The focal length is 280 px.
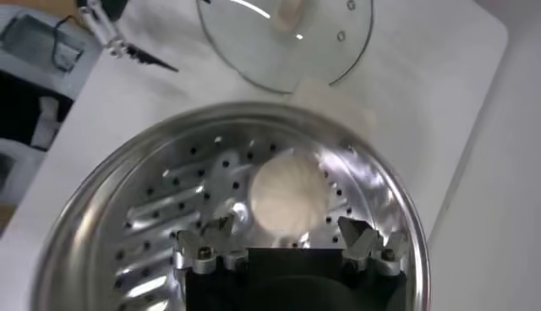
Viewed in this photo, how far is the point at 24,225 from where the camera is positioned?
36.3cm

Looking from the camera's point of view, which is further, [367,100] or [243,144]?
[367,100]

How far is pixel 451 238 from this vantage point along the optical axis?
0.452 m

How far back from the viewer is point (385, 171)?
0.230 metres

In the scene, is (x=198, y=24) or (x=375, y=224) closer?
(x=375, y=224)

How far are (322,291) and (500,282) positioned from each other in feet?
1.229

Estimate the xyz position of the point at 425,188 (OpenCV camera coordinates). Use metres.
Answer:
(0.270, 0.056, 0.489)

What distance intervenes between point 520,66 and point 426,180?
0.260m

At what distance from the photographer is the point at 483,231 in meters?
0.410

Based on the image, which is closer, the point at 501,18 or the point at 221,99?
the point at 221,99

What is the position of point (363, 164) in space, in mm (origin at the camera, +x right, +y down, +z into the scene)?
(80, 7, 245)

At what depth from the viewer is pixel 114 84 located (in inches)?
15.07

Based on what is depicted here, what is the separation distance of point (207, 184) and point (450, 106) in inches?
18.29

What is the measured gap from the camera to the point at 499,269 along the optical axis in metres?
0.368

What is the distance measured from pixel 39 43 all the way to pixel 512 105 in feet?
3.963

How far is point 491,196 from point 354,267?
0.405 m

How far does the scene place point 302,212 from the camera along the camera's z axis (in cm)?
24.5

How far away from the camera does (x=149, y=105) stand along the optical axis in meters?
0.392

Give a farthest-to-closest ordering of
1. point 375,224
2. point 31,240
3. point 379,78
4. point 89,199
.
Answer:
point 379,78 > point 31,240 > point 375,224 > point 89,199

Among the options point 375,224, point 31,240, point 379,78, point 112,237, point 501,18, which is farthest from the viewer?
point 501,18

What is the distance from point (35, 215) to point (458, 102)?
2.269ft

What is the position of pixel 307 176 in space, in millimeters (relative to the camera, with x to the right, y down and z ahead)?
(31, 18, 256)

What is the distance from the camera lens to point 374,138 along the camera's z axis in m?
0.467
